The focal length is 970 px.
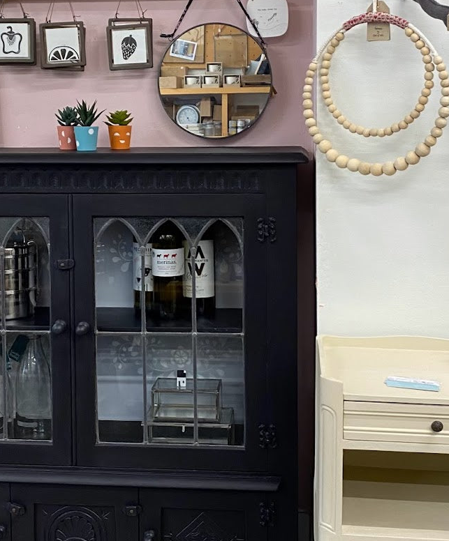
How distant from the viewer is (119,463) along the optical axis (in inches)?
99.3

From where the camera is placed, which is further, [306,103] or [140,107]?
[140,107]

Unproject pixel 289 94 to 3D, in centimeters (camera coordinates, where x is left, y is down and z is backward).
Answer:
(-18, -50, -278)

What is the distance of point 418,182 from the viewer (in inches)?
91.9

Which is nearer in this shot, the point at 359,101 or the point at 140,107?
the point at 359,101

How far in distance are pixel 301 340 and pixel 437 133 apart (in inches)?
34.2

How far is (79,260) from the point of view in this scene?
2.48 metres

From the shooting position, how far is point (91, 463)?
253cm

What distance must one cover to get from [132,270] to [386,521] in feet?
3.03

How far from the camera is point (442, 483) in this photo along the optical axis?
2245 mm

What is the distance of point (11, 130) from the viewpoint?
2887mm

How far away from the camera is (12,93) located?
9.44ft

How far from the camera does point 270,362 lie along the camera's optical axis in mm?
2462

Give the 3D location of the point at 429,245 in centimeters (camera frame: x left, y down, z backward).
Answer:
(-49, -6, -235)

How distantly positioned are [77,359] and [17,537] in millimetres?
520

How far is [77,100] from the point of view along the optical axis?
2.86m

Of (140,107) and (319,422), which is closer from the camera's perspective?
(319,422)

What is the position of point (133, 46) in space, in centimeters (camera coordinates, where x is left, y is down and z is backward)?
(26, -64, -277)

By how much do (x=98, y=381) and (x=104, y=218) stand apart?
1.41ft

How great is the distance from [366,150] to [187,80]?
676 mm

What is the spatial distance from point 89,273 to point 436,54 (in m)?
1.00
